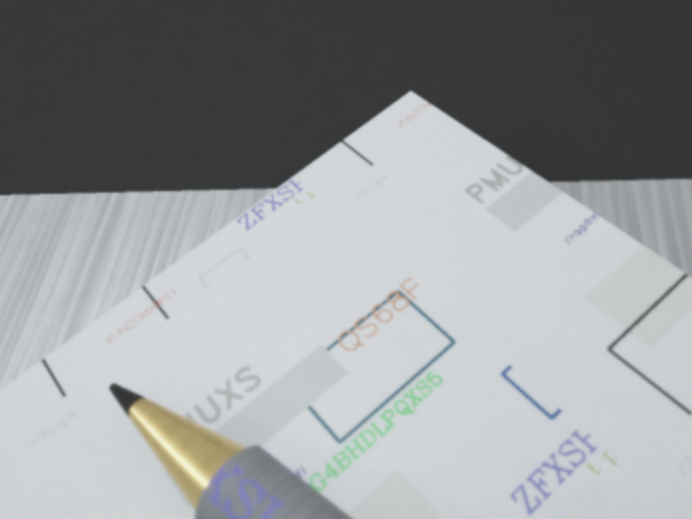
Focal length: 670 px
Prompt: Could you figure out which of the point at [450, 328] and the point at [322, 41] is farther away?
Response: point at [322, 41]

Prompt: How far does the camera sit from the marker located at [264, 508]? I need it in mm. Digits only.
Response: 93

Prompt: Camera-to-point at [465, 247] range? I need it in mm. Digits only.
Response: 129

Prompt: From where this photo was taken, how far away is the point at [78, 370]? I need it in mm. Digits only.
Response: 128

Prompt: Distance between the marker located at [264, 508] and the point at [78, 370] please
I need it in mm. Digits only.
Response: 55

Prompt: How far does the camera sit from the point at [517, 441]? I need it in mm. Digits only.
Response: 107

